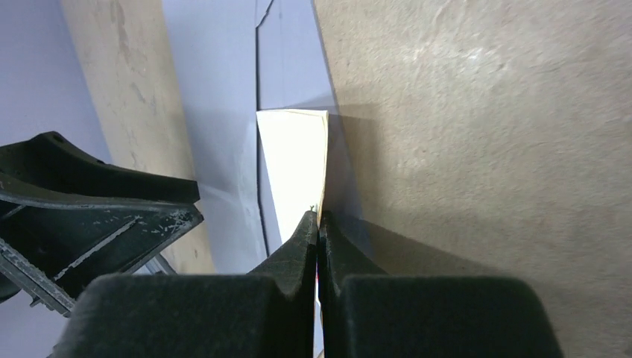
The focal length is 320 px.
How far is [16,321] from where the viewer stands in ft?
1.929

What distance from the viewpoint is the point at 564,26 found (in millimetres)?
70

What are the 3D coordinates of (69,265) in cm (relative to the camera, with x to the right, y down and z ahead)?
(-14.1, 4.6, 17.8)

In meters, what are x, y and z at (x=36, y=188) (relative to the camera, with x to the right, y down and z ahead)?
(-0.154, 0.003, 0.172)

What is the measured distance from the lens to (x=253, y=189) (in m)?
0.199

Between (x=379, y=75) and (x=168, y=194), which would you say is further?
(x=168, y=194)

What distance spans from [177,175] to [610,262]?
0.313m

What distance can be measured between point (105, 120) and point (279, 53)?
486 mm

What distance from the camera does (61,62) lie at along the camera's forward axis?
0.519 m

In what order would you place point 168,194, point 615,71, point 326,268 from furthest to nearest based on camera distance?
point 168,194 → point 326,268 → point 615,71

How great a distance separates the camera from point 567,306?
88 mm

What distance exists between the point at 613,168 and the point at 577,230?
0.018m

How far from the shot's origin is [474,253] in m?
0.103

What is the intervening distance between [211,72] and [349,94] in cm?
11.1

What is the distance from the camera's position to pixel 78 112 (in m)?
0.551

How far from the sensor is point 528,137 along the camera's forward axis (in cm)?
8.2

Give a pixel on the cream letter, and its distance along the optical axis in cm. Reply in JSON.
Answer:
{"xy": [294, 156], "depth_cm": 15.2}

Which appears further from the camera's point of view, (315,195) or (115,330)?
(315,195)
